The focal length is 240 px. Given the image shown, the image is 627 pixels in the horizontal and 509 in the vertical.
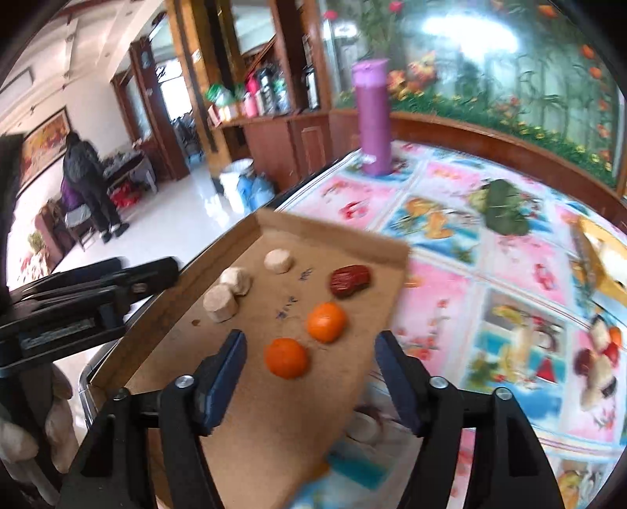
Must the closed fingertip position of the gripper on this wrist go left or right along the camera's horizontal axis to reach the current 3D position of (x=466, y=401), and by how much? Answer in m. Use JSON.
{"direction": "right", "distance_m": 0.049}

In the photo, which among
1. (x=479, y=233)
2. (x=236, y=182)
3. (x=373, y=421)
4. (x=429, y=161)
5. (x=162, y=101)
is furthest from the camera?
(x=162, y=101)

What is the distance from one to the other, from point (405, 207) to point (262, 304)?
242mm

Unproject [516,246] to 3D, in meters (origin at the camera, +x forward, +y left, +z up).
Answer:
(0.235, -0.278, 0.032)

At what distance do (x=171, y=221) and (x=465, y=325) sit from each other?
8.193 ft

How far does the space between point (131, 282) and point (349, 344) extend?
0.536 feet

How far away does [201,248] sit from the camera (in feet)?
5.347

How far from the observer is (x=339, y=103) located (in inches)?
45.25

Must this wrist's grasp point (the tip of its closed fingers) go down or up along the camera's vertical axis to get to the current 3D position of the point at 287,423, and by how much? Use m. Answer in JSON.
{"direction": "down", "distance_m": 0.075}

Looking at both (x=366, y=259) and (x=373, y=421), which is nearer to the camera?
(x=373, y=421)

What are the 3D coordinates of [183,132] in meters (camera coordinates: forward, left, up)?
(3.206, 2.158, 2.346)

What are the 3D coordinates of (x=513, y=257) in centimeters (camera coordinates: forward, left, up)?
(22.3, -25.6, 1.6)

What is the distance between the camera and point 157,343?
212mm

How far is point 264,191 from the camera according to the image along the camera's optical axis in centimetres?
150.7

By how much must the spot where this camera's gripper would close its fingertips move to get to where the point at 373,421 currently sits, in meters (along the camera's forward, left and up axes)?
(0.016, -0.045, -0.073)

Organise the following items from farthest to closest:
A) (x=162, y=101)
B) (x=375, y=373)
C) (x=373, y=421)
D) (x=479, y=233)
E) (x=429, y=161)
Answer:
1. (x=162, y=101)
2. (x=429, y=161)
3. (x=479, y=233)
4. (x=375, y=373)
5. (x=373, y=421)

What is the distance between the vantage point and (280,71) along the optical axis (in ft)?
3.817

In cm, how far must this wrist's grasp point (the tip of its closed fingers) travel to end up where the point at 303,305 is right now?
9.5

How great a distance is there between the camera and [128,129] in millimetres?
2871

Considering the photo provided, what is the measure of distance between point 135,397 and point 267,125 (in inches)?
61.54

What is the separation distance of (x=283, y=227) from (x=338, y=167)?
22.2cm

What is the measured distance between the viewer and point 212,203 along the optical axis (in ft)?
6.967

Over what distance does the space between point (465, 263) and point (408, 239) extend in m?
0.076

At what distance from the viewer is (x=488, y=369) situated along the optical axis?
0.149m

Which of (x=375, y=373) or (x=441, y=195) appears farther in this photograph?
(x=441, y=195)

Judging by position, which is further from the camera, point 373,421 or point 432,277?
point 432,277

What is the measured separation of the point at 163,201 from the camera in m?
2.525
